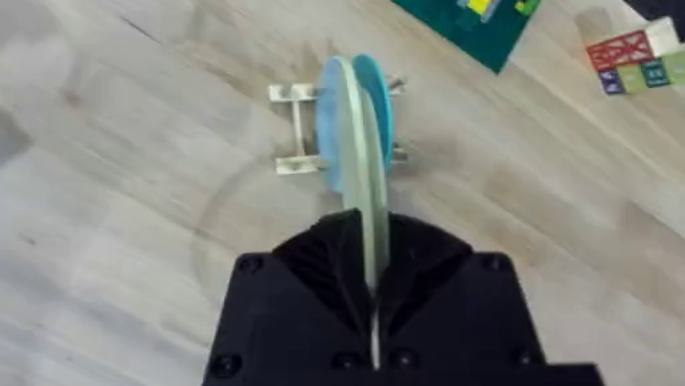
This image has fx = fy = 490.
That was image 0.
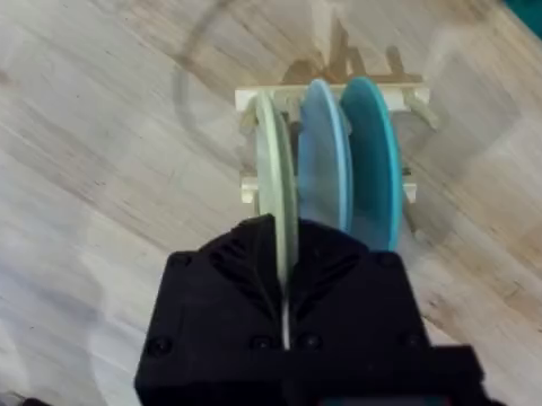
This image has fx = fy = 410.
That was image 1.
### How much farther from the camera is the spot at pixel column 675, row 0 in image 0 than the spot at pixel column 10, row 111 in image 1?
129.2 cm.

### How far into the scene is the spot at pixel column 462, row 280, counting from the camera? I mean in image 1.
Roughly 34.4 cm.

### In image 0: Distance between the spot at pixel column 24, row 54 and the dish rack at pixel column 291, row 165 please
Roughly 24.5 cm.

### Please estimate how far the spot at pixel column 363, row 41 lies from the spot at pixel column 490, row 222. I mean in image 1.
Roughly 17.3 cm.

